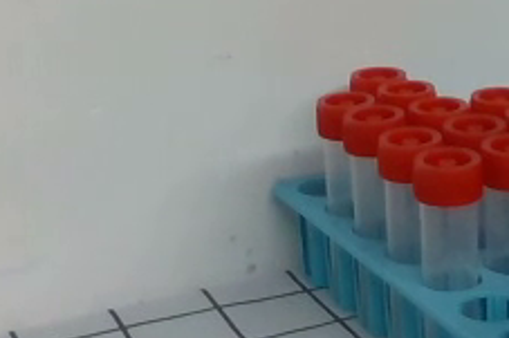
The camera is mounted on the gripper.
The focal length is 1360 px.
true width of the test tube at (x=445, y=169): 2.4 cm
the test tube at (x=445, y=169) camera distance: 55.5 cm
length estimate for the test tube at (x=445, y=169): 6.3 cm
